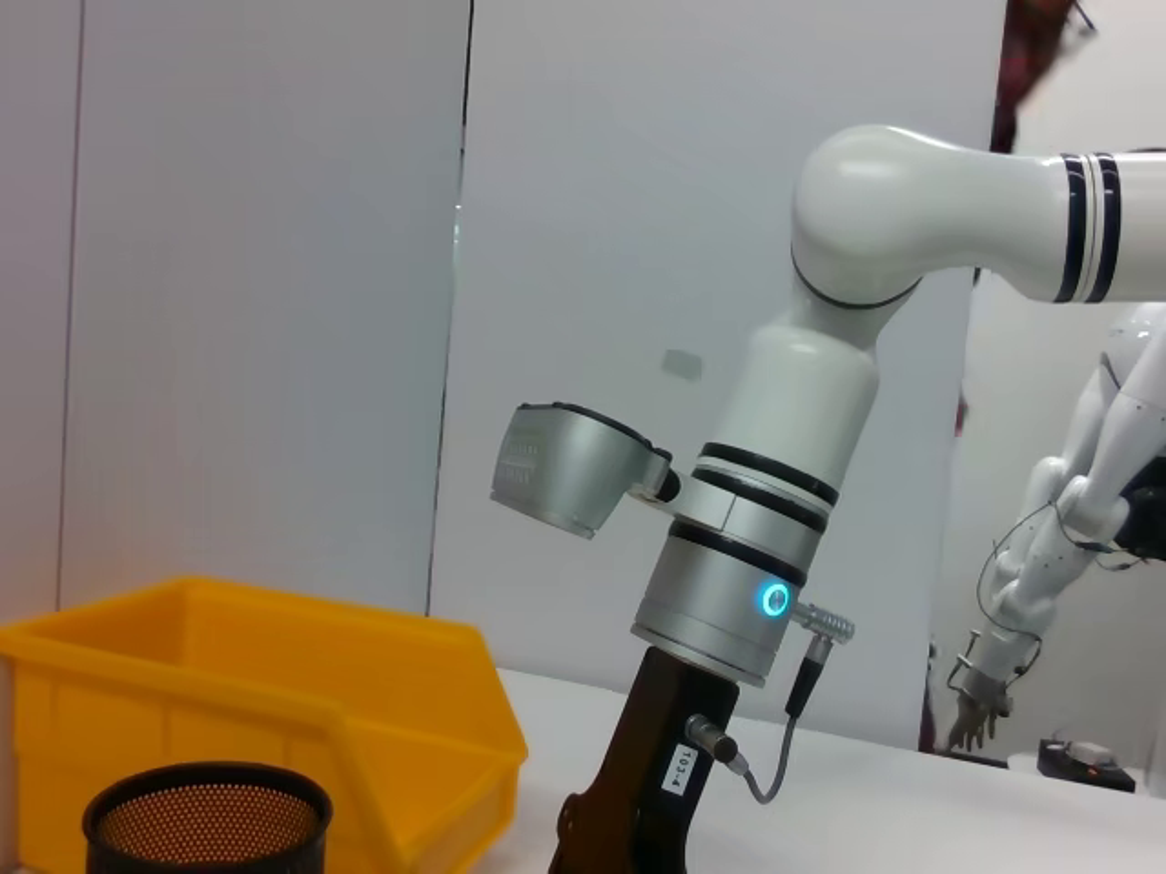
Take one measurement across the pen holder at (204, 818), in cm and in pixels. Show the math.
Actual size ≈ 8.1 cm
Opposite edges: (82, 817), (330, 817)
Size in pixels = 330 - 82 = 248 px
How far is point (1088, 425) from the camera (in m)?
2.117
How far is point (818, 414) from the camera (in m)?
0.471
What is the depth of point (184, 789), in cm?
42.5
